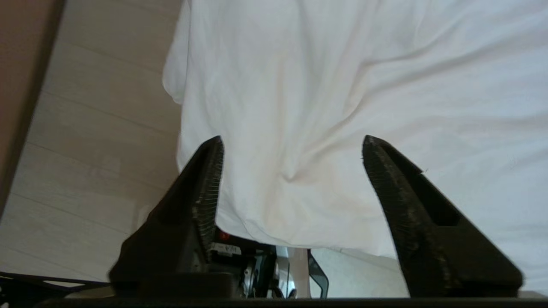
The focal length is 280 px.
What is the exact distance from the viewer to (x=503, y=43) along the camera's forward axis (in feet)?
0.831

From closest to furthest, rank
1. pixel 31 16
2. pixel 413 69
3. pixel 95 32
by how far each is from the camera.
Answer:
pixel 413 69, pixel 31 16, pixel 95 32

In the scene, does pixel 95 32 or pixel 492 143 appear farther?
pixel 95 32

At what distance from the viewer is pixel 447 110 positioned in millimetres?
287

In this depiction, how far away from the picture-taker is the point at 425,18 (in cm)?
26.5

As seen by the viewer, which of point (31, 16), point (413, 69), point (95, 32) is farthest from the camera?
point (95, 32)

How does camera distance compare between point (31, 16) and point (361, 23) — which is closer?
point (361, 23)

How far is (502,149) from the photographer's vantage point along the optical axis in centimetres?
29.6

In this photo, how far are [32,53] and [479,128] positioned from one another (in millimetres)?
1237

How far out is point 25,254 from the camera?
107.6 centimetres

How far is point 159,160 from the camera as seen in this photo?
1011 millimetres

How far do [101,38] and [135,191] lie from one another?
577mm

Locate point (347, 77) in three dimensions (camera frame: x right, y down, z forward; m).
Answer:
(0.079, -0.087, 0.308)

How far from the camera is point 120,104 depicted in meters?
1.014

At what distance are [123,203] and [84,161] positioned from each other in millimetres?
217

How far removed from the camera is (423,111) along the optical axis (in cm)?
29.4

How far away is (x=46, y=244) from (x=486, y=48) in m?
1.430

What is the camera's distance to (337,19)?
0.980ft

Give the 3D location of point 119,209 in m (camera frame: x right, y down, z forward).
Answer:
(-0.587, 0.202, 1.031)

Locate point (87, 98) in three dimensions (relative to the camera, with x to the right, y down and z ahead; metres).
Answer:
(-0.702, -0.211, 1.021)

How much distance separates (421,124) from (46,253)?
4.493 feet

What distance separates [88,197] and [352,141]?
1.075 metres
